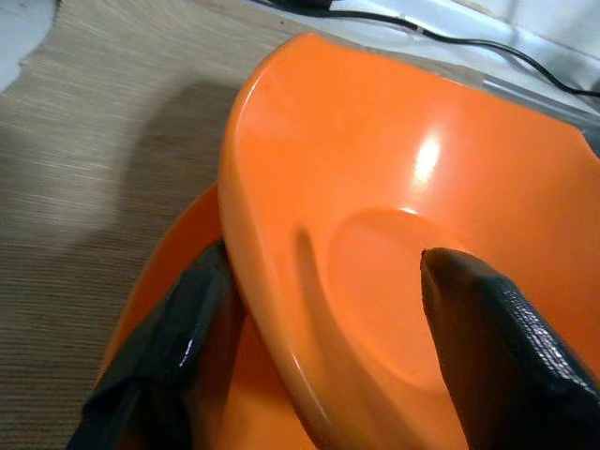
Taking depth into account, the point at (510, 38) and the point at (525, 361) are 483 mm apart.
The distance between the lens and the point at (429, 309) is 96 mm.
A straight line from the point at (87, 352) to the point at (449, 390) would be 103 mm long.
The camera sees the point at (87, 352) at a depth of 116 mm.
As far as I can tell, the point at (135, 351) is 61 mm from the camera.
For the point at (525, 361) versus the point at (449, 390), closer to the camera is the point at (525, 361).
